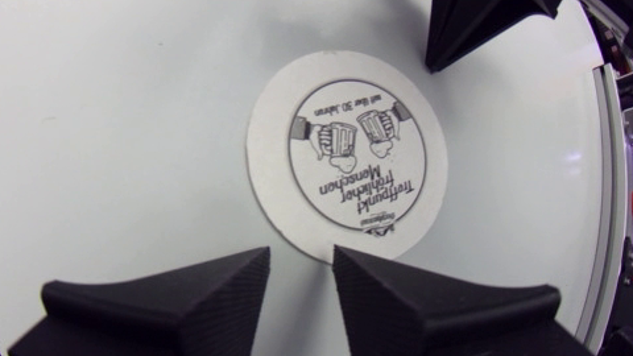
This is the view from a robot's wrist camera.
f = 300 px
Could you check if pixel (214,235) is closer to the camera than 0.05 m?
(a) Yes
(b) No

(b)

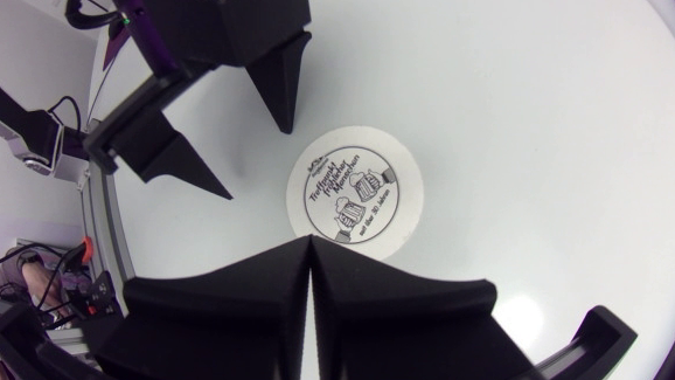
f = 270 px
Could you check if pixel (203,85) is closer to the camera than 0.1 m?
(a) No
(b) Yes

(a)

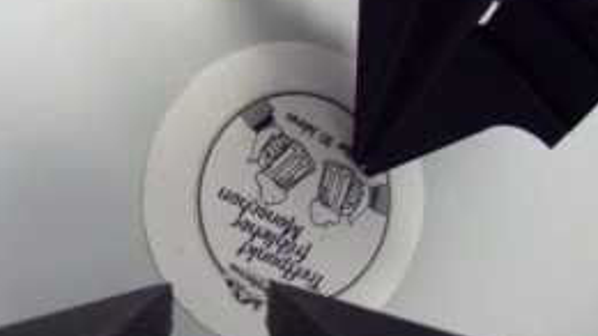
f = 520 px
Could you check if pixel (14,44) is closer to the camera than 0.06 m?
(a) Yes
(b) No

(b)

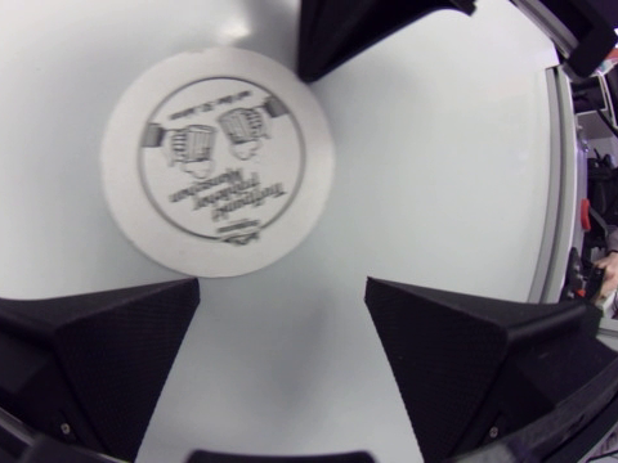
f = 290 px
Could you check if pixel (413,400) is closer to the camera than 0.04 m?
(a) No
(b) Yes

(a)

